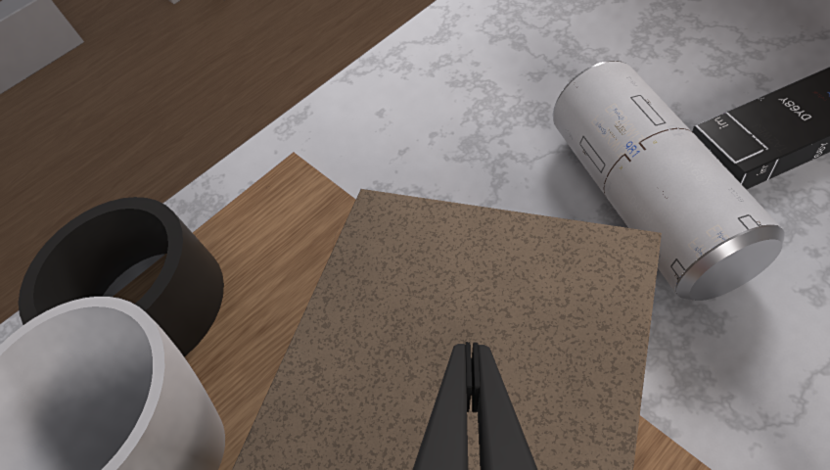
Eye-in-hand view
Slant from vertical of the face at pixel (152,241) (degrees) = 0°
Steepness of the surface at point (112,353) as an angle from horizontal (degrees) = 79°
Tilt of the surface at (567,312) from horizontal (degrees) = 0°
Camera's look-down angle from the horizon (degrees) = 54°
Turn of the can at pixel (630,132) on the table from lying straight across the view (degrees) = 71°
